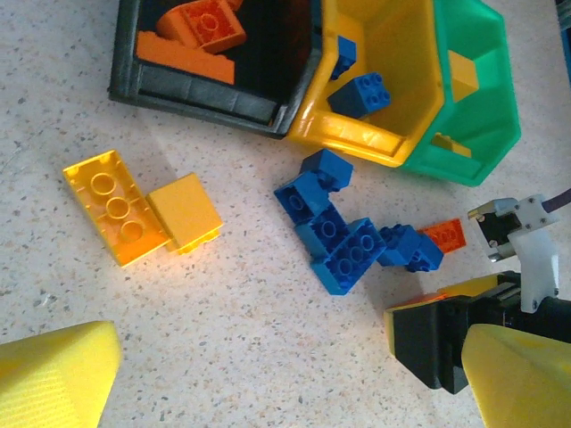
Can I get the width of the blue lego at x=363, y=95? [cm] 3.2 cm
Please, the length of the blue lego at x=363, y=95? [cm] 4.9 cm
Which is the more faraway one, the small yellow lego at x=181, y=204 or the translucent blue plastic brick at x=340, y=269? the translucent blue plastic brick
